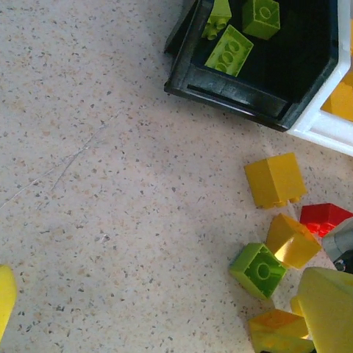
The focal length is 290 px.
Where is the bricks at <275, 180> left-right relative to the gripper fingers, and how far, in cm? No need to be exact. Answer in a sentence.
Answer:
The off-center distance of the bricks at <275, 180> from the gripper centerline is 10 cm to the right.
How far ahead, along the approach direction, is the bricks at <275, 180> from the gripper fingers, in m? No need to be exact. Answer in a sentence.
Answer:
The bricks at <275, 180> lies ahead of the gripper tips, along the gripper axis, by 0.14 m.
